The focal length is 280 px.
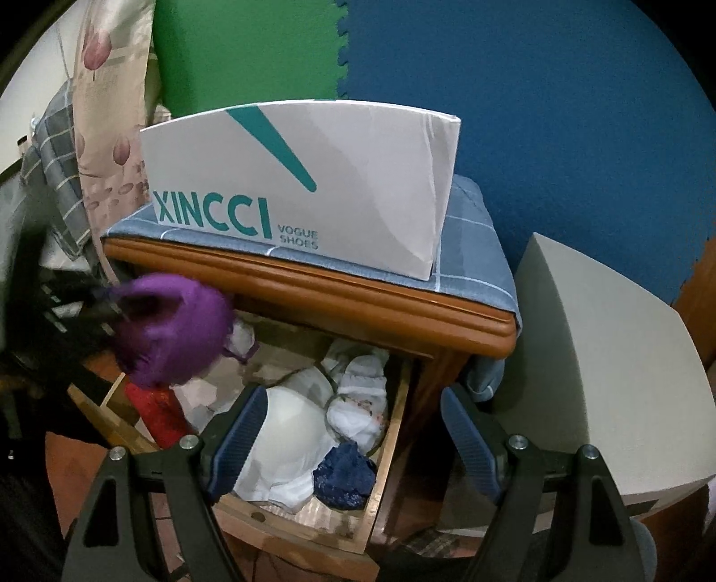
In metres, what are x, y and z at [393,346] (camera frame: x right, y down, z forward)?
(0.038, 0.036, 0.252)

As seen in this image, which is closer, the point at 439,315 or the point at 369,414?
the point at 439,315

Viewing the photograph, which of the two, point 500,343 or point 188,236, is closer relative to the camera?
point 500,343

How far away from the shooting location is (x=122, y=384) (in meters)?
0.259

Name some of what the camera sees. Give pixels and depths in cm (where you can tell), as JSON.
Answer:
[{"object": "grey box", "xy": [604, 358]}, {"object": "open wooden drawer", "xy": [385, 452], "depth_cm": 24.2}, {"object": "purple bra", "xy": [174, 331]}, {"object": "white bra", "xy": [286, 434], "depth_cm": 26.4}, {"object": "white XINCCI shoe box", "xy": [304, 188], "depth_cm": 16.6}, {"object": "red garment", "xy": [156, 412], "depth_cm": 25.5}]

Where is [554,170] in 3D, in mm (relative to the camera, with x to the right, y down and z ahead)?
(398, -269, 381)

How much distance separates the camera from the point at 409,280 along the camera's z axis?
18.6cm

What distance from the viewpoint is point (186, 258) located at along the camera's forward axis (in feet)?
0.687

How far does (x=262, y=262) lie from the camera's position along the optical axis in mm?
195

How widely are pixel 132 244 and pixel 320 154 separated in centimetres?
23.6

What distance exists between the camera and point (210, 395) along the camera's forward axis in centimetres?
33.5

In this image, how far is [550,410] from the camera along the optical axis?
0.200 meters

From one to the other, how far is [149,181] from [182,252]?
0.101 m

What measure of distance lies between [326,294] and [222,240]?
0.345 feet

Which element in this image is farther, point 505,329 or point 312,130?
point 505,329

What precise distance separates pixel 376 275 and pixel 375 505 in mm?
204

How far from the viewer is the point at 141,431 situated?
0.276 meters

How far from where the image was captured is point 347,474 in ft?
0.743
